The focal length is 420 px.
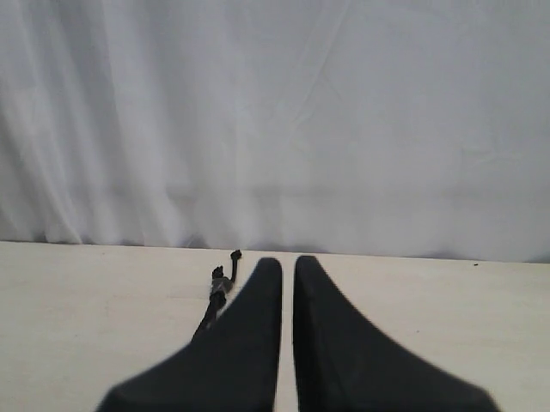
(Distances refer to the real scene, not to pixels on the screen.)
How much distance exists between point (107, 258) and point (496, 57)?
681mm

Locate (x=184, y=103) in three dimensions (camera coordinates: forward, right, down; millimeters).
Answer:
(654, -138, -132)

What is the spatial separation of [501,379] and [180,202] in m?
0.53

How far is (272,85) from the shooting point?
61.9cm

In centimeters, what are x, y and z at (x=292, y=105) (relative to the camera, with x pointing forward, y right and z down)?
(62.6, 2.7, -12.4)

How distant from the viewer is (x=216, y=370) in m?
0.06

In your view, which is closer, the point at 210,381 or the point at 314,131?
the point at 210,381

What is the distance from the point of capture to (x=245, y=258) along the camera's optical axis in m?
0.72

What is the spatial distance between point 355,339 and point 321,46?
1.832 feet

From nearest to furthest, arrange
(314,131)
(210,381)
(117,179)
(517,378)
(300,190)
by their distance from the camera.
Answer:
(210,381) < (517,378) < (314,131) < (300,190) < (117,179)

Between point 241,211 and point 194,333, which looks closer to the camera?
point 194,333

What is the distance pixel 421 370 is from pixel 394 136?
58.4cm

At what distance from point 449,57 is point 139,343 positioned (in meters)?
0.55

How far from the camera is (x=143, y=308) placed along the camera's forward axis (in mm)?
623

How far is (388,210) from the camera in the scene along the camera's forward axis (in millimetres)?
670

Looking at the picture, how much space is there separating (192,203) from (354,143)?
11.60 inches

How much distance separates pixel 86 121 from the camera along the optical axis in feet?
2.29

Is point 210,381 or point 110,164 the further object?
point 110,164

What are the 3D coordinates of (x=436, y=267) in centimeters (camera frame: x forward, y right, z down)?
(66.0, 25.1, 12.1)

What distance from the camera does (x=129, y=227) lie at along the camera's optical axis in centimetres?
77.6

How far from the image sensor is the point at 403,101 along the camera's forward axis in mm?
594

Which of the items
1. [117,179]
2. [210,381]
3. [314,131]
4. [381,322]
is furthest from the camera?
[117,179]

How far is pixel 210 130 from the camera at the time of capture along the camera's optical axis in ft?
2.18
